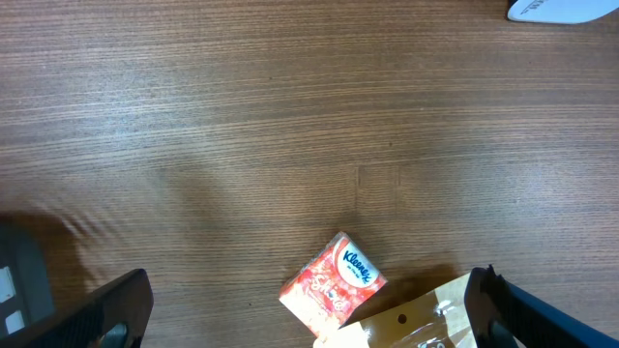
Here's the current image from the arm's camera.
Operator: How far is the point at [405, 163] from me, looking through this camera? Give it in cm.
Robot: 27.6
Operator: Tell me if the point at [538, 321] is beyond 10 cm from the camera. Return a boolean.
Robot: False
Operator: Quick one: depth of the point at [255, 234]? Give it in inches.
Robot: 10.6
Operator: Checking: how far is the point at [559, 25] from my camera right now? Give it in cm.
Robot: 28.0
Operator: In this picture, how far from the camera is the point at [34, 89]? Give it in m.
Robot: 0.248
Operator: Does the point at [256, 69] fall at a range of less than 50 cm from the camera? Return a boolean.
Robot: True
